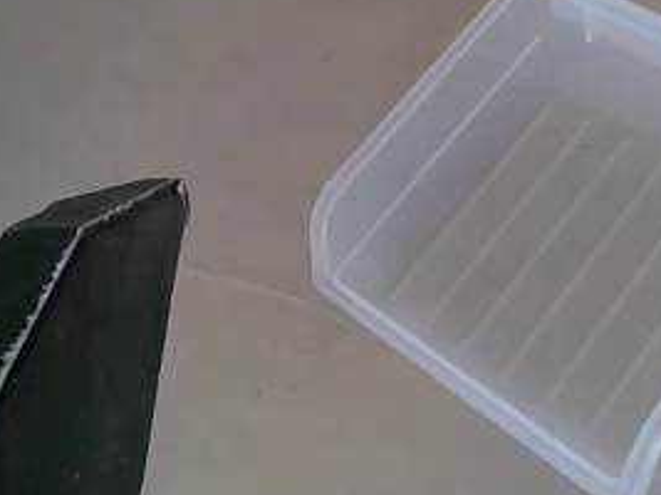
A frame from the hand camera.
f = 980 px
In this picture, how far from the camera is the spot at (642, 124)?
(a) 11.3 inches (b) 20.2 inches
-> a
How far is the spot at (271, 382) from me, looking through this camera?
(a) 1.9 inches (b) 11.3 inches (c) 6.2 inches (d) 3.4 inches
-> b
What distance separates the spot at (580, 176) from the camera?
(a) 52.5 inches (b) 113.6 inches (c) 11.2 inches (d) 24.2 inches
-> c
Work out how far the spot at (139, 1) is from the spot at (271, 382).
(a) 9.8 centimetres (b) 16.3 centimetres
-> b
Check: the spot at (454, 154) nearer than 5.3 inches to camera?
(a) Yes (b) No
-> b
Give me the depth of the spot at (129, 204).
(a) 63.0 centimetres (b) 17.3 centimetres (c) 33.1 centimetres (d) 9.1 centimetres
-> d
